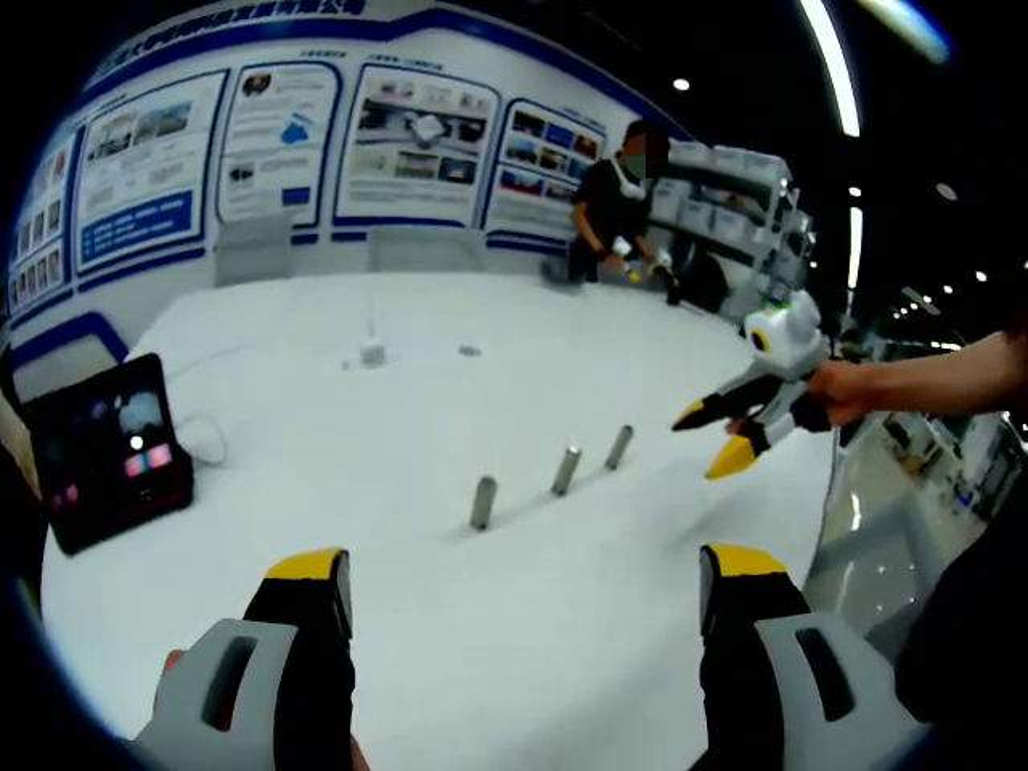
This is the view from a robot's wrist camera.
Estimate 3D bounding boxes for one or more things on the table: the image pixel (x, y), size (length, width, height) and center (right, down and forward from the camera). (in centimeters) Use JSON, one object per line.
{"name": "silver metal cylinder", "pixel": [485, 492], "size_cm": [1.5, 0.8, 5.5], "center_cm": [-2.6, 9.9, 26.2]}

